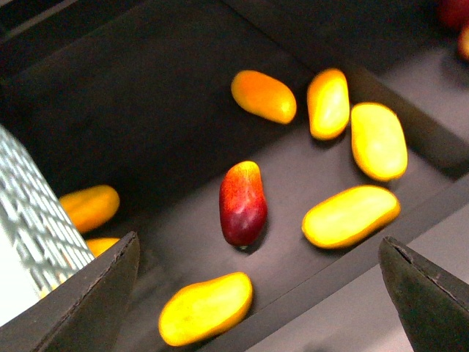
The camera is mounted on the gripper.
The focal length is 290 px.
Q: Question for the scene: gripper goes 100 millimetres ahead in its facing direction — is the red-to-yellow mango seen at (243, 203) still beyond it? Reply YES or NO.
A: YES
